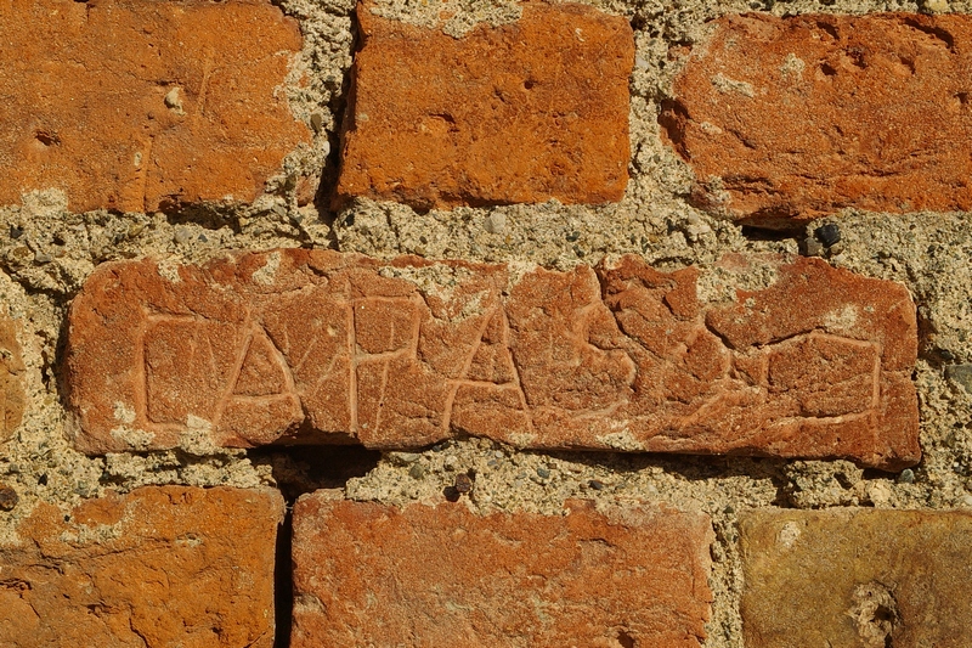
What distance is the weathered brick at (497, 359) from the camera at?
490 millimeters
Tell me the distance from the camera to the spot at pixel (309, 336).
492 millimeters
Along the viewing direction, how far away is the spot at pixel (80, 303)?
496 millimeters
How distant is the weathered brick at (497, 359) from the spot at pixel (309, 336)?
60 millimeters
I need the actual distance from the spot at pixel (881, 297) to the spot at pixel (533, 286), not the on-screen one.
110 millimeters
